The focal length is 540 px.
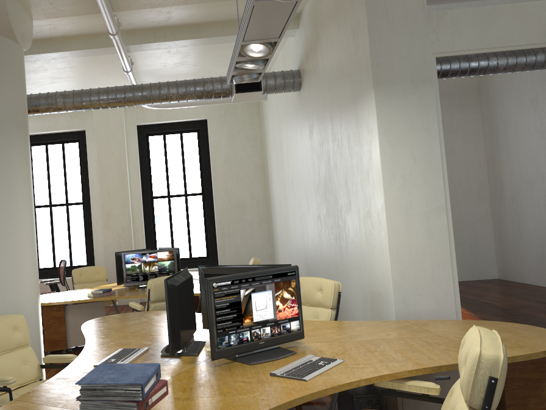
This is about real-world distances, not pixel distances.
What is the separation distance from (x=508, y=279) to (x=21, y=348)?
35.4 ft

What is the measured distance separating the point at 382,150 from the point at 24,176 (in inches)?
137

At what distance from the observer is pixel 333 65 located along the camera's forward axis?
648 cm

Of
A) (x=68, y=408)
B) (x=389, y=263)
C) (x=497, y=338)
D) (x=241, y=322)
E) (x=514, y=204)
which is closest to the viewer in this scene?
(x=68, y=408)

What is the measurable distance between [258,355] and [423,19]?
3557 millimetres

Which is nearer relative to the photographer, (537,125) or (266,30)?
(266,30)

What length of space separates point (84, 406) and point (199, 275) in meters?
2.10

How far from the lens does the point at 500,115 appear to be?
12.2 m

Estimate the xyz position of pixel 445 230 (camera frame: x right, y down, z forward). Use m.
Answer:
(1.52, 0.23, 5.36)

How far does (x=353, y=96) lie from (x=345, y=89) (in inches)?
11.5

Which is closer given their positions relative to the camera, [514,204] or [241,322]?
[241,322]

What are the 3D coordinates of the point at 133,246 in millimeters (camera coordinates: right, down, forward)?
(-2988, 909, 11392)

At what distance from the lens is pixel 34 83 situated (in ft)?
30.3

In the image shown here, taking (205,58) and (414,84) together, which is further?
(205,58)

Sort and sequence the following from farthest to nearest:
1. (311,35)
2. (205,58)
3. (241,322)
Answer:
(205,58) > (311,35) > (241,322)

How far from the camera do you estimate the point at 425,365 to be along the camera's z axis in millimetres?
3309

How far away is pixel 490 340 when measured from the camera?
272 cm

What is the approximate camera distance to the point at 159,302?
6.44 meters

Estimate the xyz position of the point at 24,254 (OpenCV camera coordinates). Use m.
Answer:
(-2.48, 0.50, 5.08)

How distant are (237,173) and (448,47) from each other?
705 centimetres

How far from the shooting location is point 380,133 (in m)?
5.31

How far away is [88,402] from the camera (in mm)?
2290

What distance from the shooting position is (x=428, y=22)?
5.41 meters
